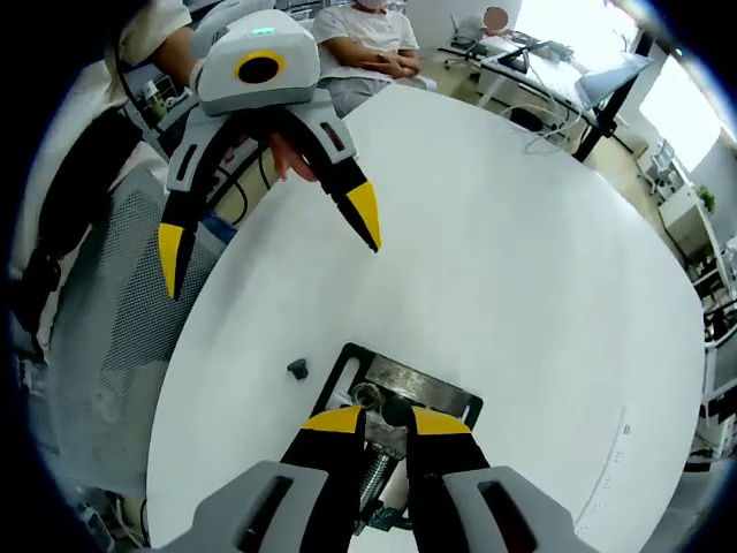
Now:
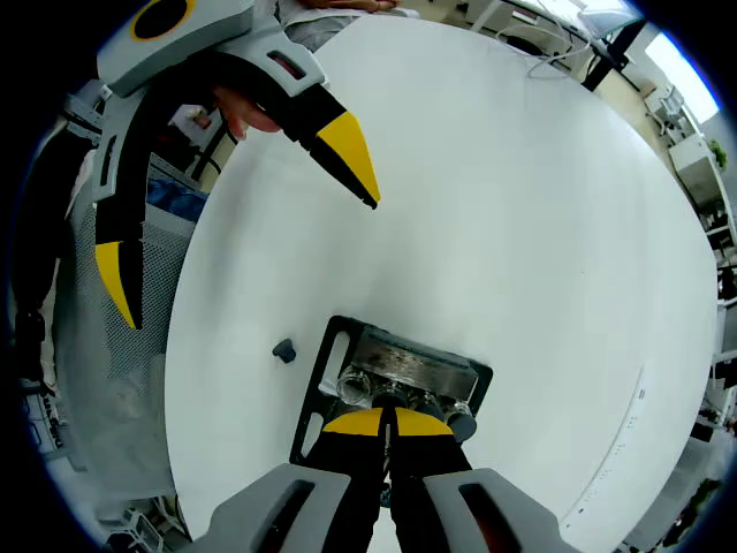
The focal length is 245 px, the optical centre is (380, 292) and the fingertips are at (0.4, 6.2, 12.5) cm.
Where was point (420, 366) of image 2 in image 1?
[424, 384]
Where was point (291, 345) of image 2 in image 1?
[305, 364]
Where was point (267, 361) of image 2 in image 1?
[280, 374]
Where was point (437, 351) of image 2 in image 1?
[435, 377]
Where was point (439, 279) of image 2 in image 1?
[437, 318]
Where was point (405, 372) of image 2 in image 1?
[411, 388]
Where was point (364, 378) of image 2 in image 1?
[375, 389]
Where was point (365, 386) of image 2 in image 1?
[376, 397]
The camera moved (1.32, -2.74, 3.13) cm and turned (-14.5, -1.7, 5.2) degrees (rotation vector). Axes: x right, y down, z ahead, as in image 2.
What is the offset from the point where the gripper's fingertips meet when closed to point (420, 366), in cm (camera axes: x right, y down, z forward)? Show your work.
In image 1: (424, 384)
Lens distortion: small
Corrected for the turn = (424, 384) rotated by (14.5, 1.7, -5.2) degrees = (434, 314)
Disparity in y = 314 - 366 = -52 px
Pixels from centre = 314 - 292 = 22 px
Depth = (focal length * move down - pixels from centre * move ahead) / disparity = (245 * (-2.74) - 22 * 3.13) / (-52) = (-671.3 - 68.86) / (-52) = -740.16 / (-52) = 14.2 cm
Right of the camera ≈ 2.5 cm
Down from the camera ≈ 4.5 cm
Offset = (right, down, depth) - fingertips = (2.5, 4.5, 14.2) - (0.4, 6.2, 12.5) = (2.1, -1.7, 1.7) cm
Would the fingertips close on that exact spot? no
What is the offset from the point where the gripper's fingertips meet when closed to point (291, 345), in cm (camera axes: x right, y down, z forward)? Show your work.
In image 1: (305, 364)
Lens distortion: small
Corrected for the turn = (305, 364) rotated by (14.5, 1.7, -5.2) degrees = (320, 306)
Disparity in y = 306 - 345 = -39 px
Pixels from centre = 306 - 292 = 14 px
Depth = (focal length * move down - pixels from centre * move ahead) / disparity = (245 * (-2.74) - 14 * 3.13) / (-39) = (-671.3 - 43.82) / (-39) = -715.12 / (-39) = 18.3 cm
Right of the camera ≈ -7.1 cm
Down from the camera ≈ 4.2 cm
Offset = (right, down, depth) - fingertips = (-7.1, 4.2, 18.3) - (0.4, 6.2, 12.5) = (-7.5, -2.0, 5.8) cm
Would the fingertips close on that exact spot? no
